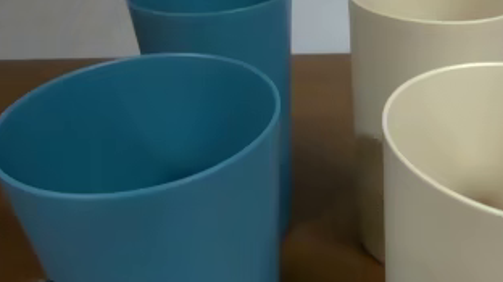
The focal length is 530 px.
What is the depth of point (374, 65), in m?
0.26
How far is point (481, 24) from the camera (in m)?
0.23
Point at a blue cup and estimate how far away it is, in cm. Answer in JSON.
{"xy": [133, 149], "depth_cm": 20.9}
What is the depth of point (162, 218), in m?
0.13
